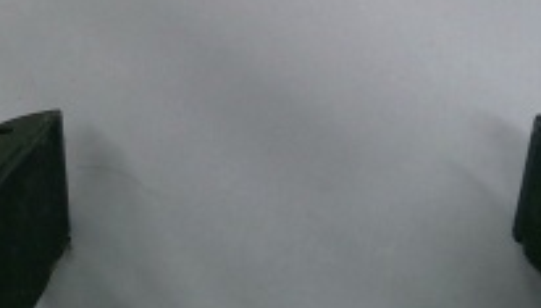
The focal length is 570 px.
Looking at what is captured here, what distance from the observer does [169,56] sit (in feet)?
0.426

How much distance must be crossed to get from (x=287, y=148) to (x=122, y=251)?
0.042 meters

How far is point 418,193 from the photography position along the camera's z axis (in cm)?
12.1

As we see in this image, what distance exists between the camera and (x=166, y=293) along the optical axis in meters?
0.113

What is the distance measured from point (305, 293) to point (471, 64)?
2.50 inches

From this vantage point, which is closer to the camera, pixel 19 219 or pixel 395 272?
pixel 19 219

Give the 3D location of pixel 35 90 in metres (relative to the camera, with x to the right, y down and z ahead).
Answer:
(-0.052, -0.014, 0.123)

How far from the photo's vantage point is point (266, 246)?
0.116 m

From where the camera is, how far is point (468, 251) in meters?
0.117

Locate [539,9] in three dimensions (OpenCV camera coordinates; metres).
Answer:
(0.064, -0.035, 0.137)

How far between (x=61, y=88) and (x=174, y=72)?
26 mm

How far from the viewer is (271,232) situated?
11.7 centimetres

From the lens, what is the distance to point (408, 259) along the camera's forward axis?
117mm

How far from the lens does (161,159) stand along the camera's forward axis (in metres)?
0.122

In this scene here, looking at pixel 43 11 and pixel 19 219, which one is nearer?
pixel 19 219

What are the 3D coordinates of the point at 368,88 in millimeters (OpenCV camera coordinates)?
(22, -15, 128)

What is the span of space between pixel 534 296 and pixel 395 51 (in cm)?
5.8

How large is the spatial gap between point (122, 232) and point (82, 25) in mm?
58

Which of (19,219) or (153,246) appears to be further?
(153,246)

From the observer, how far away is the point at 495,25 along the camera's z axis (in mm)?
135

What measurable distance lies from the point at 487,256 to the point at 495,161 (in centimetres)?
2.1
